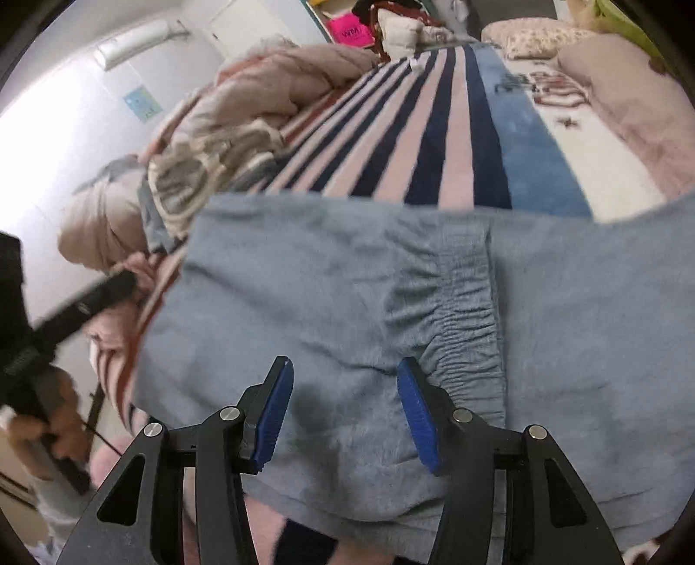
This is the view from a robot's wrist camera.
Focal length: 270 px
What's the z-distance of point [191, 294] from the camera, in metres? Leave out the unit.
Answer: 0.211
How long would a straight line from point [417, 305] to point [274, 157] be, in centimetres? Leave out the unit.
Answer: 44.2
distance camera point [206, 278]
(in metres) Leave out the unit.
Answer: 0.209
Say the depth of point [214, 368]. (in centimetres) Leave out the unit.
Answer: 16.4
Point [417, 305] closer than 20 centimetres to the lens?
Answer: Yes.
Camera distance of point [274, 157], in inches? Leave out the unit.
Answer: 17.3
